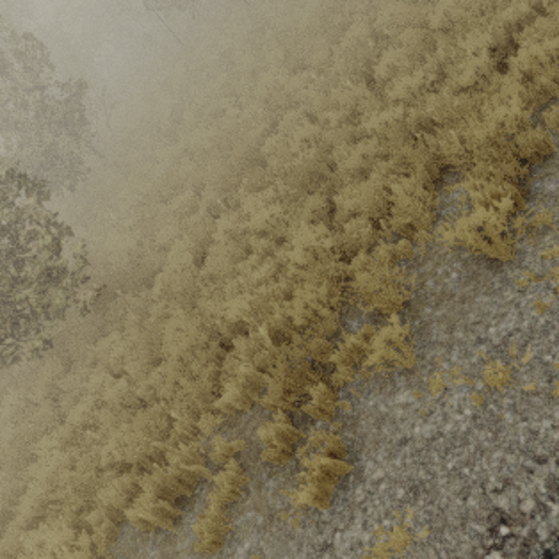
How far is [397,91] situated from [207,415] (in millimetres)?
4887

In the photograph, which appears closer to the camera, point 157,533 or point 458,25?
point 157,533

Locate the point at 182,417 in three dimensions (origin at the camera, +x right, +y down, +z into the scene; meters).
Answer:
(-1.14, 1.61, 6.82)

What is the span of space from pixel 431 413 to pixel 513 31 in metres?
5.36

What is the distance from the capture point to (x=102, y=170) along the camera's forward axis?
19313 mm

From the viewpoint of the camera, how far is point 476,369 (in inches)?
176

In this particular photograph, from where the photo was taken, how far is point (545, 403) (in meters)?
3.92

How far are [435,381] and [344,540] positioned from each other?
4.52 ft

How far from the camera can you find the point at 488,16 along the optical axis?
744 centimetres

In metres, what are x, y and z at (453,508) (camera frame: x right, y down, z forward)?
(1.18, 1.54, 3.93)

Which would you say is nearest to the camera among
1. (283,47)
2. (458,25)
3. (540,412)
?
(540,412)

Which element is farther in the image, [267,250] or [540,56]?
[267,250]

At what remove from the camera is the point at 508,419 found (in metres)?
4.04

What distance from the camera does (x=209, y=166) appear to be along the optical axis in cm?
1139

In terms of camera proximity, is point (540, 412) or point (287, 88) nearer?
point (540, 412)

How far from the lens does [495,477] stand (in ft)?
12.6

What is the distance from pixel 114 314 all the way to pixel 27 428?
7.12 ft

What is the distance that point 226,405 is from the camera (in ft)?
20.9

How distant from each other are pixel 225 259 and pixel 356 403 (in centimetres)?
382

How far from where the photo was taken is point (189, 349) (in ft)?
23.8

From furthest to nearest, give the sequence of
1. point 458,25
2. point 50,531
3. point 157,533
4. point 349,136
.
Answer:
point 349,136, point 458,25, point 50,531, point 157,533

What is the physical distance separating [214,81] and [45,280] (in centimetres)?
814

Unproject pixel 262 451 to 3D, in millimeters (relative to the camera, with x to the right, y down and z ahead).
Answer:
(-160, 1644, 5588)
